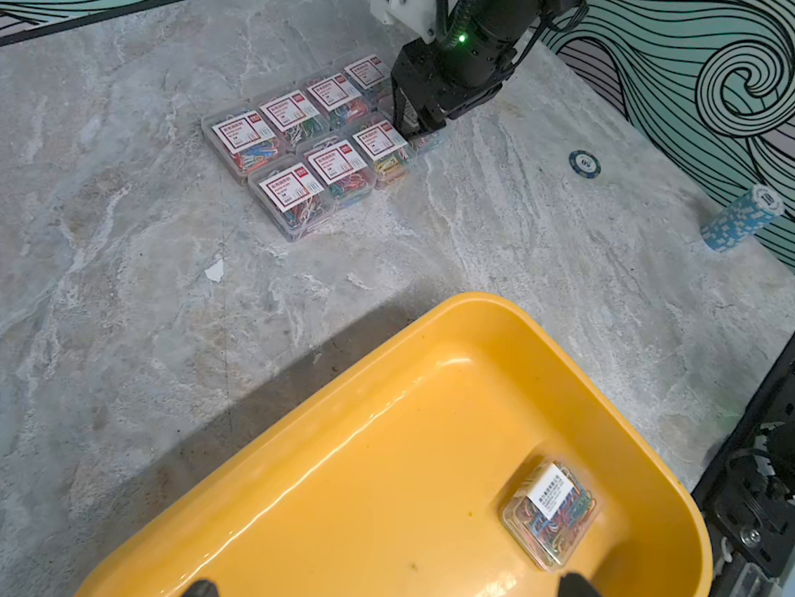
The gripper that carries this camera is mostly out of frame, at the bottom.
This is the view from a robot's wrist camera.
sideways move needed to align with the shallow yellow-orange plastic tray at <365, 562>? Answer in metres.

0.015 metres to the left to line up with the shallow yellow-orange plastic tray at <365, 562>.

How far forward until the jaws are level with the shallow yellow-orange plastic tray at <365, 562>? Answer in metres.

That'd be 0.155 metres.

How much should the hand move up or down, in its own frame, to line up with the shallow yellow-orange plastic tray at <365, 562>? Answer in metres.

The up/down offset of the shallow yellow-orange plastic tray at <365, 562> from the tool axis, in the gripper frame, is 0.192 metres down.

